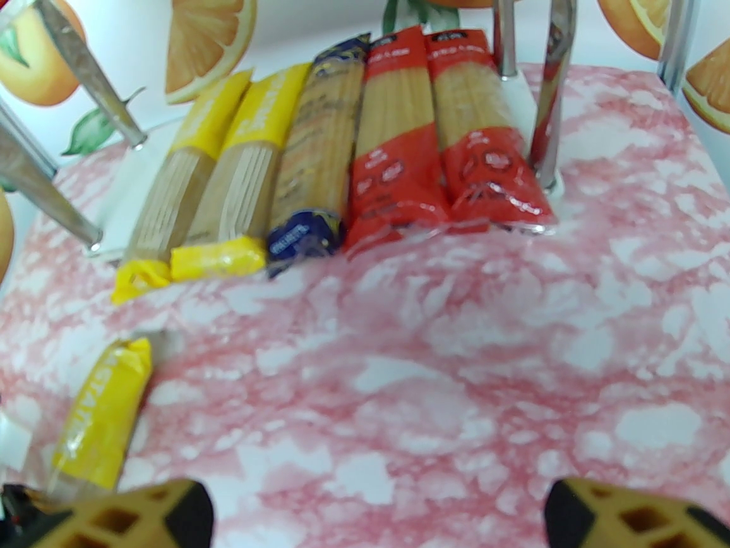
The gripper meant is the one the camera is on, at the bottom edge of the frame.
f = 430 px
How much further along its pointing direction must the tool tip go to reach the level of the yellow PASTATIME spaghetti pack at [223, 243]? Measure in inches. Return JSON.
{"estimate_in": 8.9}
How much further along its pointing direction must the tool tip go to reach the level of the red spaghetti pack at [396, 189]? Measure in inches. Return JSON.
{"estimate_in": 8.5}
Please state the horizontal and vertical adjustment that aligns the gripper's axis with the red spaghetti pack at [396, 189]. Measure in inches. Return JSON. Use signs: + is right and down.
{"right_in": 0.4, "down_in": -1.1}
How far do I shift left or right to line up with the yellow PASTATIME spaghetti pack at [223, 243]? Measure in inches. Return JSON. Use signs: + is right.
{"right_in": -4.6}
